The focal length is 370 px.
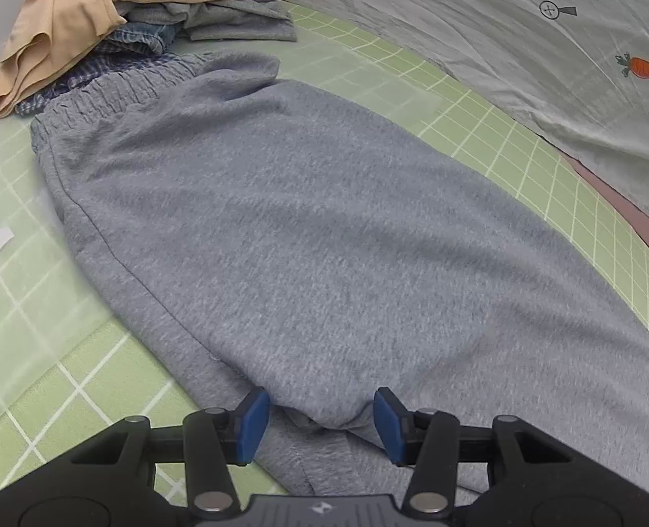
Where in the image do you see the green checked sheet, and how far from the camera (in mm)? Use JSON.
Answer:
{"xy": [507, 150], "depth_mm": 382}

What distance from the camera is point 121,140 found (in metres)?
0.23

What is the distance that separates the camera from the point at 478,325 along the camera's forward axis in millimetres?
203

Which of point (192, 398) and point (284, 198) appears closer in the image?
point (192, 398)

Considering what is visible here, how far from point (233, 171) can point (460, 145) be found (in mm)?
244

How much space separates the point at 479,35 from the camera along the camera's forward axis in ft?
1.36

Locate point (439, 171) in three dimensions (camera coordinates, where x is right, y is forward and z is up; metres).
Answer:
(0.089, 0.269, 0.074)

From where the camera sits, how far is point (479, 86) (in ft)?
1.46

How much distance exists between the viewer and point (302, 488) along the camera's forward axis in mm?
147

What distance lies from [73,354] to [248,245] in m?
0.12

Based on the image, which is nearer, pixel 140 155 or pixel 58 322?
pixel 58 322

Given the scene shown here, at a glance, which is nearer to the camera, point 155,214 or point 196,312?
point 196,312

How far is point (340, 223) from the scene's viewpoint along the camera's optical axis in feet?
0.72

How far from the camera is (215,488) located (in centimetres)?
5.9

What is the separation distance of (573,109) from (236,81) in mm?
431

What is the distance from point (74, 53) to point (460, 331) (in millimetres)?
424

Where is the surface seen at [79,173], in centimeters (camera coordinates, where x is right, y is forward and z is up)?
(-17.2, 21.3, 7.0)

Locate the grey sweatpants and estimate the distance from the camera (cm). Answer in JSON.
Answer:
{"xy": [302, 228], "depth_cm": 21.4}

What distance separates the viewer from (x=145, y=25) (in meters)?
0.30
